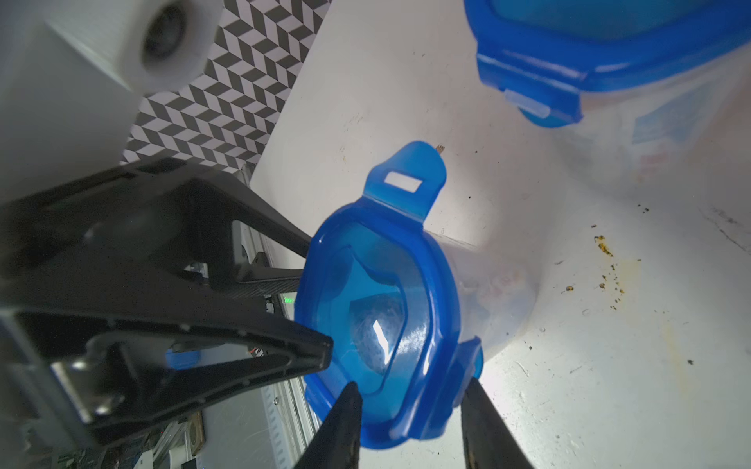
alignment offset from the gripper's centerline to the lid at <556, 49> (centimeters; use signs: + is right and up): (3.8, 9.9)
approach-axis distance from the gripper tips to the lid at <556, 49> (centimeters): 1.4
